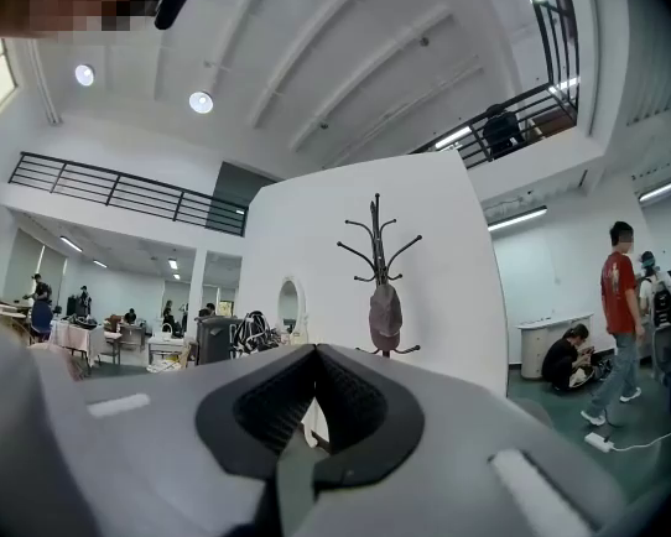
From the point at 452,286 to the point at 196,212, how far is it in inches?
188.12

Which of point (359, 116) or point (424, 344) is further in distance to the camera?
point (359, 116)

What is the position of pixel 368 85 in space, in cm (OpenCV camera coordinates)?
(93.7, -449.8, 343.5)

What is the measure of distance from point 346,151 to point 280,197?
3.978 meters

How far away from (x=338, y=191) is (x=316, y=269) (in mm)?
764

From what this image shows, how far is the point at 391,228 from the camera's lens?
118.3 centimetres

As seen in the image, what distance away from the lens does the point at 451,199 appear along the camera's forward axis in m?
0.910

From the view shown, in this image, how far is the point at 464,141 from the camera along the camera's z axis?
7.867 feet

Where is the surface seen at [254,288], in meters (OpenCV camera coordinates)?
(-1.319, 0.349, 2.882)

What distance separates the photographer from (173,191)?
3.146 m

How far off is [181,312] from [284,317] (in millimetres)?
5559

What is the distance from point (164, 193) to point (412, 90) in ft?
21.355

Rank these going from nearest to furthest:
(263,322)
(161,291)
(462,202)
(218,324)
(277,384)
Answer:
(277,384), (462,202), (263,322), (218,324), (161,291)

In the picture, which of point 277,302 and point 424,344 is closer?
point 424,344

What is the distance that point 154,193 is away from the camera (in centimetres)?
282.0

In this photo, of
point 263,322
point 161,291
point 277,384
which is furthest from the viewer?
point 161,291

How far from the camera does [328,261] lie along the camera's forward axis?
1.614 m

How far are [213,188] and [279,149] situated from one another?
263.5 cm

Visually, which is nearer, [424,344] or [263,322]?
[424,344]

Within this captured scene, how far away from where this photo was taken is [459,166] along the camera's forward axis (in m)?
0.880

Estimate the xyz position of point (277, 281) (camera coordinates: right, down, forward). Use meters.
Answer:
(-0.718, 0.169, 2.271)

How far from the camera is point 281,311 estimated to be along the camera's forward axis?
2099mm

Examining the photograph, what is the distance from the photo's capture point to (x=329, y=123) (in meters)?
4.497
